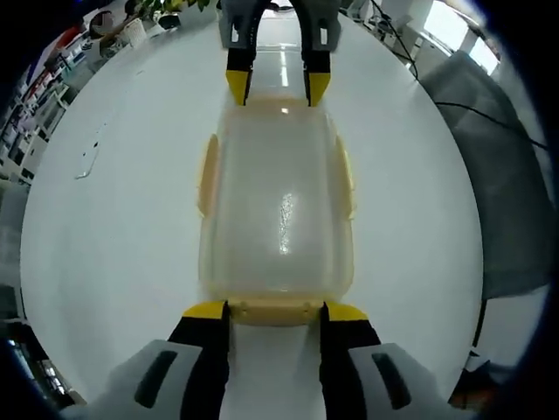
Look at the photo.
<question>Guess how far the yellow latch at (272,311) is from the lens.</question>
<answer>105 millimeters</answer>
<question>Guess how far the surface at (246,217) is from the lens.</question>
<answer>131 millimeters</answer>
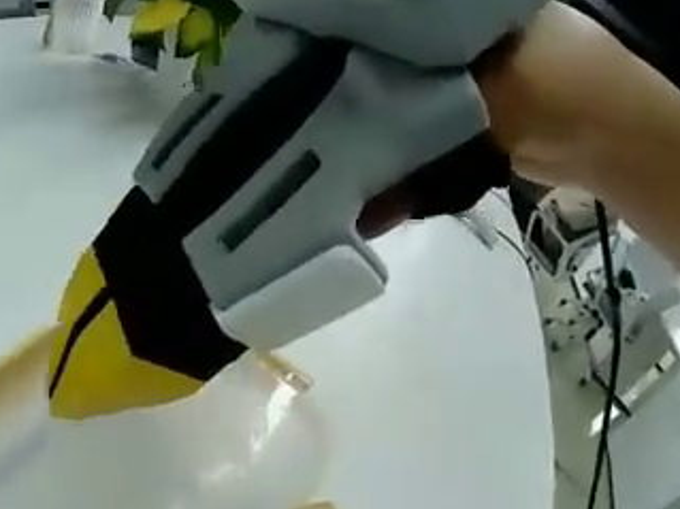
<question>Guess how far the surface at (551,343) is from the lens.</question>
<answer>2852 millimeters</answer>
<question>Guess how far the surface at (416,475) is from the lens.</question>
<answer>276 millimeters</answer>
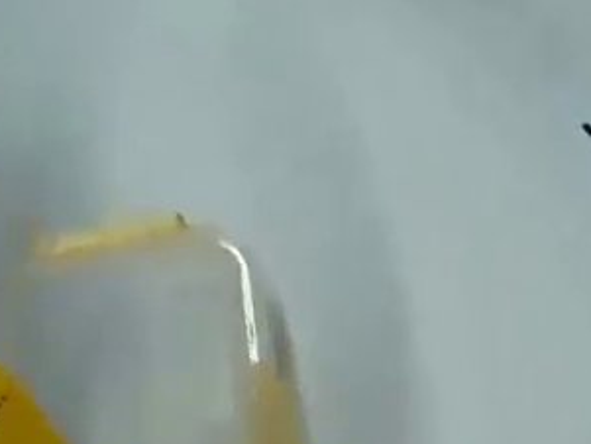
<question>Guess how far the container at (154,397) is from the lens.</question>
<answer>183 millimeters</answer>
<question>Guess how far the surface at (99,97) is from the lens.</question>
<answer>258 millimeters</answer>
